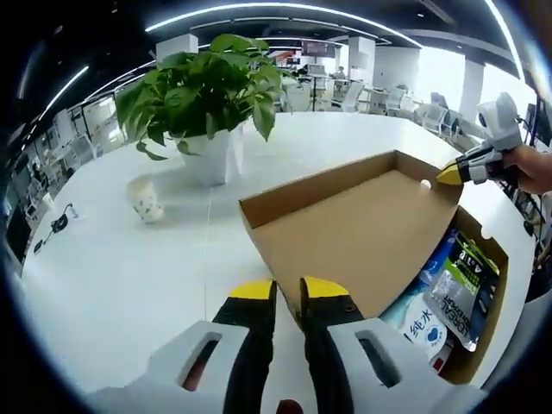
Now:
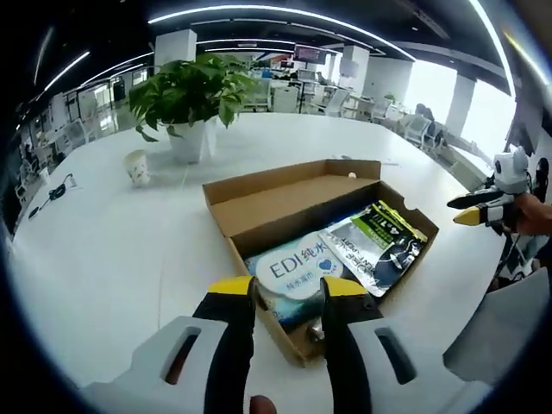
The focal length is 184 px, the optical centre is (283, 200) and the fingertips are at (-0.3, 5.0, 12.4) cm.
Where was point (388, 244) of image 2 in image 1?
[476, 288]
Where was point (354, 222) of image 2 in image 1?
[448, 269]
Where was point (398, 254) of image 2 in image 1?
[483, 297]
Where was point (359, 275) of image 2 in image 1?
[458, 336]
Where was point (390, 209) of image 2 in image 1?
[468, 240]
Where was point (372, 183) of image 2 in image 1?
[453, 210]
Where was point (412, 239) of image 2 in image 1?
[490, 274]
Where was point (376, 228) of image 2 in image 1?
[465, 270]
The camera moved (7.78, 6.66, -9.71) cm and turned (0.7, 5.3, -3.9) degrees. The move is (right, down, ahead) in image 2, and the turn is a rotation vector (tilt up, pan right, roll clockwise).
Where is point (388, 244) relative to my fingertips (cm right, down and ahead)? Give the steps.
In image 1: (476, 288)
Lens distortion: too large to triangulate
Depth: about 22.4 cm
Right of the camera: about 14.8 cm
Down from the camera: about 6.2 cm
From the fingertips = (right, down, depth) - fingertips = (14.8, 6.2, 22.4) - (-0.3, 5.0, 12.4) = (15.1, 1.2, 10.0) cm
If I closed now, would that point be between the fingertips? no
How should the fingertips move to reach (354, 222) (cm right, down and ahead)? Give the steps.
In image 1: (448, 269)
Lens distortion: too large to triangulate
Depth: about 25.5 cm
Right of the camera: about 10.5 cm
Down from the camera: about 3.3 cm
From the fingertips = (right, down, depth) - fingertips = (10.5, 3.3, 25.5) - (-0.3, 5.0, 12.4) = (10.8, -1.7, 13.1) cm
If I closed now, would that point be between the fingertips? no
